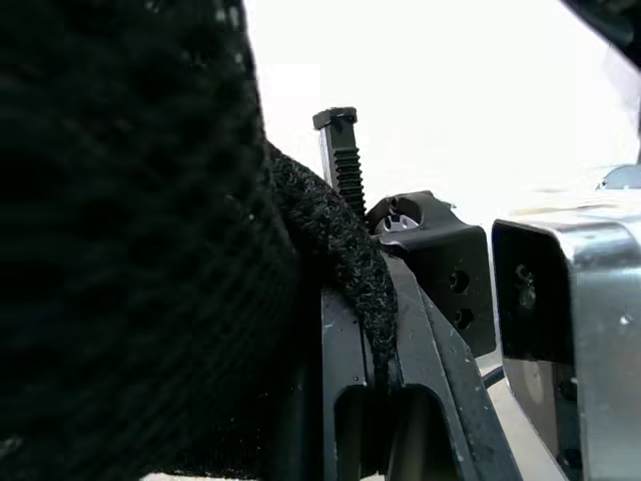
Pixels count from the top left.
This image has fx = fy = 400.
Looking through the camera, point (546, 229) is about 8.0 centimeters away.
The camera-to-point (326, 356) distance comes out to 6.0 centimeters.
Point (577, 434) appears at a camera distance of 7.8 centimeters.
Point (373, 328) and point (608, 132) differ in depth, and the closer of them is point (373, 328).
